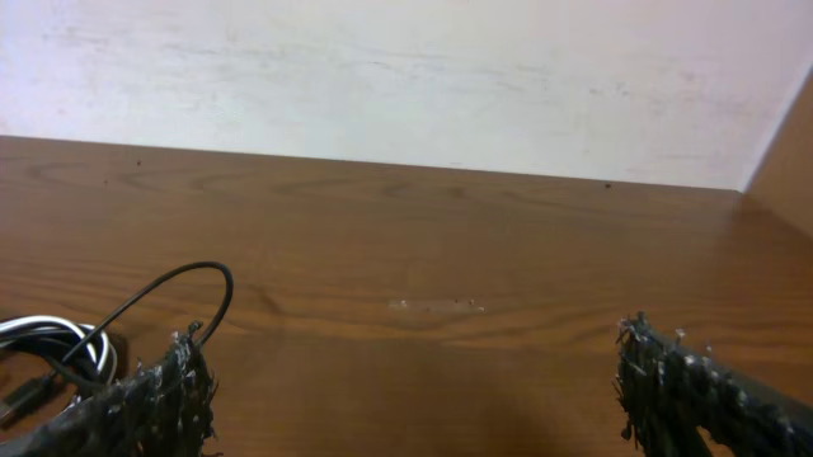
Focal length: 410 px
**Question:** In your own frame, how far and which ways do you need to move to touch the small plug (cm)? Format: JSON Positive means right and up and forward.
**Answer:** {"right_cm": -22.7, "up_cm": -12.6, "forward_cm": 10.8}

